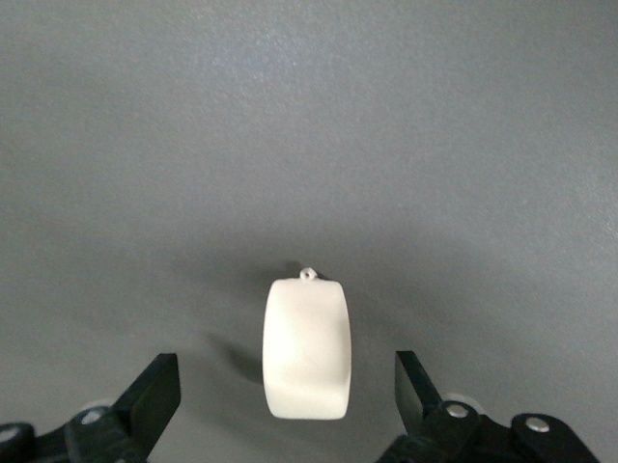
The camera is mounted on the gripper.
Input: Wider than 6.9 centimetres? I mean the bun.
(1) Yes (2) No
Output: 2
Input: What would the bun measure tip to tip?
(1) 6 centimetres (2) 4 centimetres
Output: 1
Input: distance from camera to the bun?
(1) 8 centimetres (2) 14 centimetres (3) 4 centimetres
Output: 2
